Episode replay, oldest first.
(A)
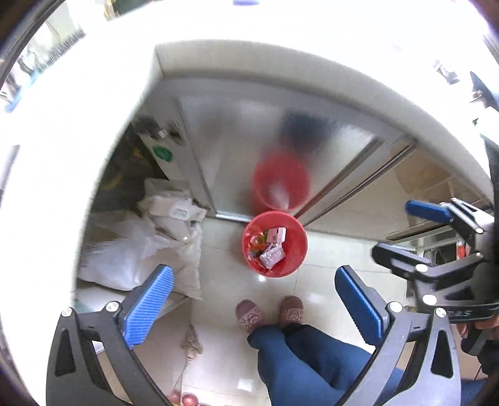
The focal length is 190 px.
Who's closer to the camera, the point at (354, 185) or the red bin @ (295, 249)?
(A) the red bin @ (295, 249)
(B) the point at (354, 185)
B
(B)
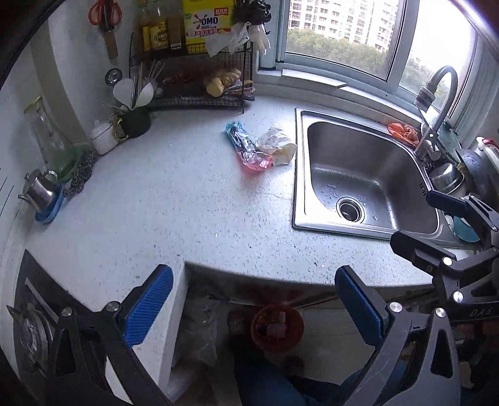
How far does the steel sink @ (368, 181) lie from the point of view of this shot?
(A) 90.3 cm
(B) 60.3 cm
B
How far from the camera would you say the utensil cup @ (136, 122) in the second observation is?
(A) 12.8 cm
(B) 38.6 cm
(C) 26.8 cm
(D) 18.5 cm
B
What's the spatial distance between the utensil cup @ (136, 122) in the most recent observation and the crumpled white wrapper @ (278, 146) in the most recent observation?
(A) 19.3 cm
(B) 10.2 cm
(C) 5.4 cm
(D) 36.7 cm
D
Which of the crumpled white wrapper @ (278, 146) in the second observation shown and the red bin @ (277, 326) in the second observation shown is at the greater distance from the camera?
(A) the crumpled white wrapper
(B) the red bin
B
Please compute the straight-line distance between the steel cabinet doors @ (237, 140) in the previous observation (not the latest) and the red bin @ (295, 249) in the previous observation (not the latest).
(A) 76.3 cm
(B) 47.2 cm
B
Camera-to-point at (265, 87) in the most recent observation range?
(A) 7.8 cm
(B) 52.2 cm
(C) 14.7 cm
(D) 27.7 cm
B
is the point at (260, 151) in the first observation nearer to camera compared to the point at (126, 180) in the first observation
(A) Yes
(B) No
A
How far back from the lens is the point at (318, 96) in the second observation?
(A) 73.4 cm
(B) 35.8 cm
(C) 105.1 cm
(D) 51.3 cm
D
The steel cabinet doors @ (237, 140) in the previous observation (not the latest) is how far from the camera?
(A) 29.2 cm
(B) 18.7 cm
A
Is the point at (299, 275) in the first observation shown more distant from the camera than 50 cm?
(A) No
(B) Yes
B
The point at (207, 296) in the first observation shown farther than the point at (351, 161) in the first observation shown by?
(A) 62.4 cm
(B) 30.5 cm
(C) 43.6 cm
C
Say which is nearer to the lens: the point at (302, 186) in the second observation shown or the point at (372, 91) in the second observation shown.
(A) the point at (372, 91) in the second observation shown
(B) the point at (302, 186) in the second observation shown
B
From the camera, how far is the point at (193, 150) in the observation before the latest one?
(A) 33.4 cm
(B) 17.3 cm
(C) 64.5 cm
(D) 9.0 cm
A
